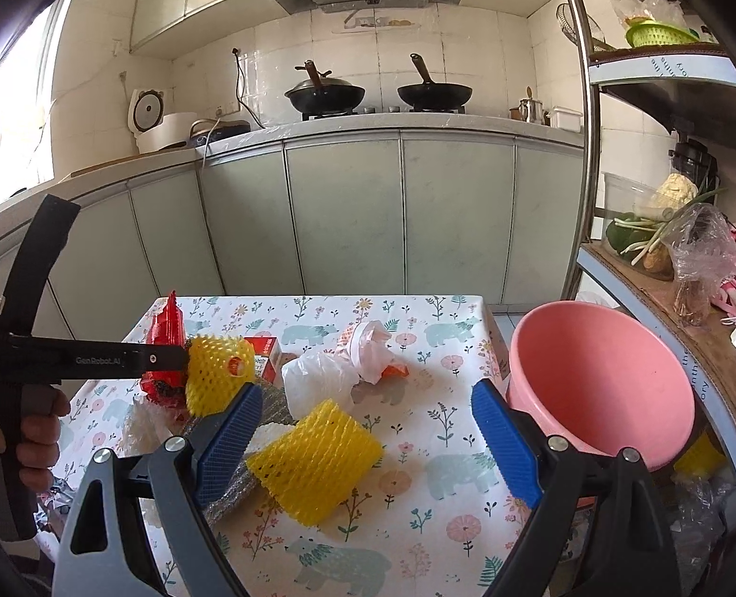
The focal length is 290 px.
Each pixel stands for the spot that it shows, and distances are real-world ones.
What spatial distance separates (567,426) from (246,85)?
1895mm

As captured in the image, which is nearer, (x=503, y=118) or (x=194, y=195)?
(x=503, y=118)

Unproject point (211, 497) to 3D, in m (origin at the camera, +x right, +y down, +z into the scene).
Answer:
(-0.046, 0.059, 0.062)

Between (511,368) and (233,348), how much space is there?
0.233 m

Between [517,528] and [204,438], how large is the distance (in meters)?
0.186

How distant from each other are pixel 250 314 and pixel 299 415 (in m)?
0.223

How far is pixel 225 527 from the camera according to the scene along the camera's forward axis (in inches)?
5.58

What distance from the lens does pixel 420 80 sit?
3.803 ft

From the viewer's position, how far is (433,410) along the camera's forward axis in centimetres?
23.6

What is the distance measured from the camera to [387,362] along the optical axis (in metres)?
0.240

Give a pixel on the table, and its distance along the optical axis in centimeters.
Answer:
[414, 465], 19.1 centimeters

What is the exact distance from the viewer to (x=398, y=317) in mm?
353

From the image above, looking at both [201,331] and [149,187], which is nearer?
[201,331]

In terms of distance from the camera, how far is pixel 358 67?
1.148 m

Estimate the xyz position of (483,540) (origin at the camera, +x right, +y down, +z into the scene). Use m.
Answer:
(0.074, 0.154, 0.127)

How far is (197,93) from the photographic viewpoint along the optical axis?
1.197m

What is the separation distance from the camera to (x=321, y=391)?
20.5 cm

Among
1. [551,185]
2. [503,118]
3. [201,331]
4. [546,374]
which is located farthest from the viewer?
[551,185]
